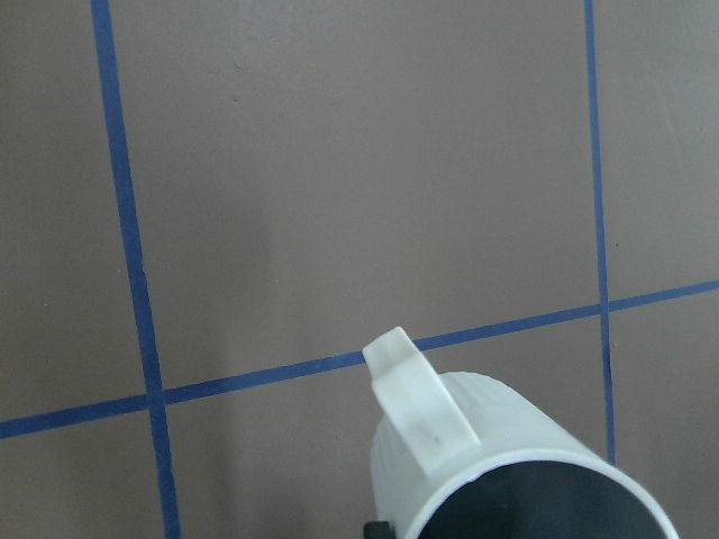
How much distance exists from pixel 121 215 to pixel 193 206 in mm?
43

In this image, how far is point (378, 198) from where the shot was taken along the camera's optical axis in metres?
0.387

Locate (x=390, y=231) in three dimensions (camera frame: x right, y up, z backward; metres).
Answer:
(0.023, 0.031, -0.392)

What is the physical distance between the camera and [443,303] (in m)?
0.413

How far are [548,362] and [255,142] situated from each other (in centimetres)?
30.9

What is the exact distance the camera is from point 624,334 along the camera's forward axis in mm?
497

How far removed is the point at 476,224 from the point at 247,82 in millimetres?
205

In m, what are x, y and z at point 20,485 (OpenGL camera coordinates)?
(-0.196, -0.123, -0.300)

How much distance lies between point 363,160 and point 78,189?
0.187 m

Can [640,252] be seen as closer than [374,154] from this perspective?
No

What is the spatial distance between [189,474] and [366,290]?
0.172m

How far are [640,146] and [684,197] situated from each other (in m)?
0.079

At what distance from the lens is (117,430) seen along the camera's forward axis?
32.0cm

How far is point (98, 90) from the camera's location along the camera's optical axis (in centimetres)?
30.9

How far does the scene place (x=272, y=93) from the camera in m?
0.352

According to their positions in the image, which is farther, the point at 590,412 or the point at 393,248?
the point at 590,412

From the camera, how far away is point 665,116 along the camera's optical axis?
511 millimetres

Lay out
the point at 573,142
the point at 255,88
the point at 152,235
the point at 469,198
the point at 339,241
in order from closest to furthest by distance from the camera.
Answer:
the point at 152,235, the point at 255,88, the point at 339,241, the point at 469,198, the point at 573,142

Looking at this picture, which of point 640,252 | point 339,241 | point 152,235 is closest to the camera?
point 152,235

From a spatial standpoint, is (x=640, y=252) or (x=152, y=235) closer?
(x=152, y=235)

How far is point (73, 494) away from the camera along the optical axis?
1.021 feet

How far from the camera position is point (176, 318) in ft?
1.090

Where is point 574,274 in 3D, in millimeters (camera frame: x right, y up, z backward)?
(192, -2, -469)
